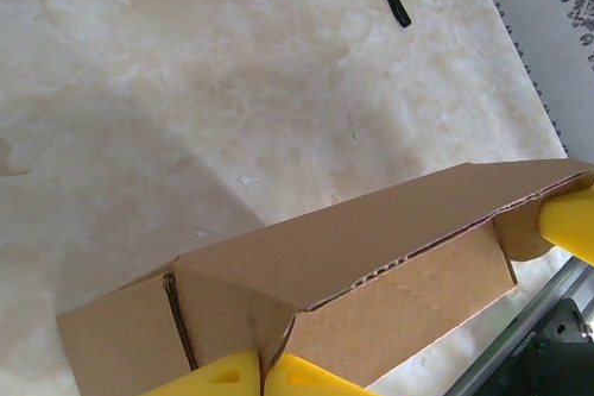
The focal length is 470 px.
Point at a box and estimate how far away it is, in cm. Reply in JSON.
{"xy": [414, 233], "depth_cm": 11.6}
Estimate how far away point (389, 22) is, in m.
0.448
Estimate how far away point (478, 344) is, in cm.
40.1
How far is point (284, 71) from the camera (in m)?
0.365
